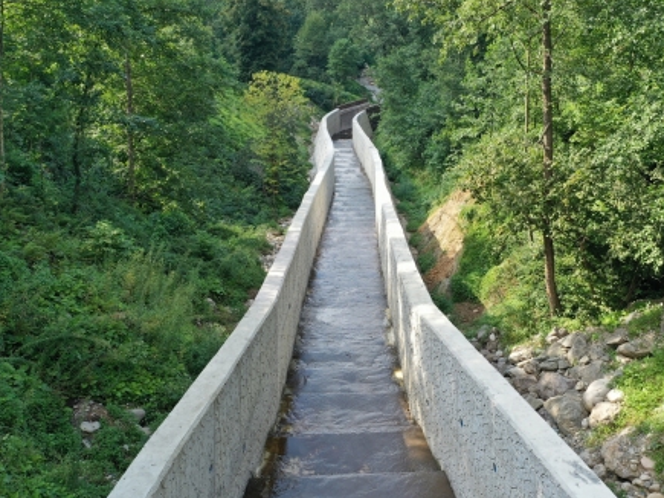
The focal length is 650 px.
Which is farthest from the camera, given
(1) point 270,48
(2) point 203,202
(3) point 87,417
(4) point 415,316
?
(1) point 270,48

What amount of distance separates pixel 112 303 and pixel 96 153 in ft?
16.3

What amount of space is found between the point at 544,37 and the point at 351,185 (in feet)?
58.5

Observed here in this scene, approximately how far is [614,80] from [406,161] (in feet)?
63.6

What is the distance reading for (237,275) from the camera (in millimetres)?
13222

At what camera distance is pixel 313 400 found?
929 centimetres

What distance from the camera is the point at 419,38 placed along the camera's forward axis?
3786 cm

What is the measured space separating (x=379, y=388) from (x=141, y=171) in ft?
25.7

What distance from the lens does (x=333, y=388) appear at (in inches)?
388

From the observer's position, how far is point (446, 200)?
20623 millimetres

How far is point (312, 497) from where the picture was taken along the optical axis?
630 centimetres

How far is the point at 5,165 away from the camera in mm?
10577

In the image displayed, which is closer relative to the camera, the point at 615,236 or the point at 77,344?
the point at 77,344

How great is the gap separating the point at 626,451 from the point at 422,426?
8.48 feet

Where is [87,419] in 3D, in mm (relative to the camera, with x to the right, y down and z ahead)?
(-2539, 1771, 6794)

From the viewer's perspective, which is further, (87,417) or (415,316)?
(415,316)

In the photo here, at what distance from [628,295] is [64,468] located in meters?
9.12

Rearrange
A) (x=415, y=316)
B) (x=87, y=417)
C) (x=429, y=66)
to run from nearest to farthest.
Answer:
(x=87, y=417)
(x=415, y=316)
(x=429, y=66)

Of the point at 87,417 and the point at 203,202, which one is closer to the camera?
the point at 87,417

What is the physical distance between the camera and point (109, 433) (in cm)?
643

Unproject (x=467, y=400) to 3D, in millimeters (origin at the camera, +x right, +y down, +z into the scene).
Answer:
(1262, 1411, 6024)

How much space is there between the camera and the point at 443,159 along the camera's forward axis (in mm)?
25288

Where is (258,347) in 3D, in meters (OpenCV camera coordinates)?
(-0.84, 1.14, 7.53)
